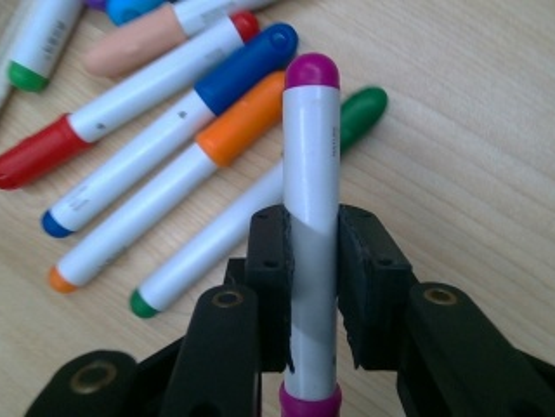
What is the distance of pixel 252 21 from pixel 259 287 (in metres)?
0.124

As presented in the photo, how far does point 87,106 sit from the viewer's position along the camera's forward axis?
16.1 cm

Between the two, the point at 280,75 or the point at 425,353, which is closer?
the point at 425,353

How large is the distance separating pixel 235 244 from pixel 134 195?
48 mm

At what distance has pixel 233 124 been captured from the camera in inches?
6.00

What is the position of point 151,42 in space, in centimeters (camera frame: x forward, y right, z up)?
(15.9, -5.3, 7.0)

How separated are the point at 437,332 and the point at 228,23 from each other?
0.143m

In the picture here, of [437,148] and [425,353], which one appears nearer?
[425,353]

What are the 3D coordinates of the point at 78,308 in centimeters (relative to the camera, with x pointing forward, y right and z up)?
(17.1, -9.0, -4.5)

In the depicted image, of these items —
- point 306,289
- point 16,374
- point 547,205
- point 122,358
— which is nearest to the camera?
point 122,358

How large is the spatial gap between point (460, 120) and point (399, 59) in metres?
0.036

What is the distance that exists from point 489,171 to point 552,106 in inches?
1.41

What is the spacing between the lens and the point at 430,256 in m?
0.154

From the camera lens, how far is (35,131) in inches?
7.02

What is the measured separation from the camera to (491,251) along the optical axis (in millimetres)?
151

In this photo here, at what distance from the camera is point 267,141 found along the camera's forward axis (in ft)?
0.540

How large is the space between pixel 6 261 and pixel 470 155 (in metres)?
0.214

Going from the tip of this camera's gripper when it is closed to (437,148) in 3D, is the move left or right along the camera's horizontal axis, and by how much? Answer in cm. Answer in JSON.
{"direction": "right", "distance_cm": 5.7}

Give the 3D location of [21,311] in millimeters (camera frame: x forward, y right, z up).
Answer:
(174, -119, -48)

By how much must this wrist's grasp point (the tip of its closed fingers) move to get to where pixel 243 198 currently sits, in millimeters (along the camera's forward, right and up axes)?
(44, -23, 10)

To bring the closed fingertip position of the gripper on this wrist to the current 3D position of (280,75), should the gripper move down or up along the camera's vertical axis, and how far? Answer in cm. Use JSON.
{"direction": "up", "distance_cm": 6.0}

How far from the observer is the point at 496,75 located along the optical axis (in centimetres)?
15.4

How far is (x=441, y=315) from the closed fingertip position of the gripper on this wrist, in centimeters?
5.2

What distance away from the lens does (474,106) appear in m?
0.155

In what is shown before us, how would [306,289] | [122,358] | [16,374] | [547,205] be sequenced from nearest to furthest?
[122,358]
[306,289]
[547,205]
[16,374]

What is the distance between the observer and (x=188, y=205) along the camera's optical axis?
167 mm

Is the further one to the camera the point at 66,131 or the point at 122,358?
the point at 66,131
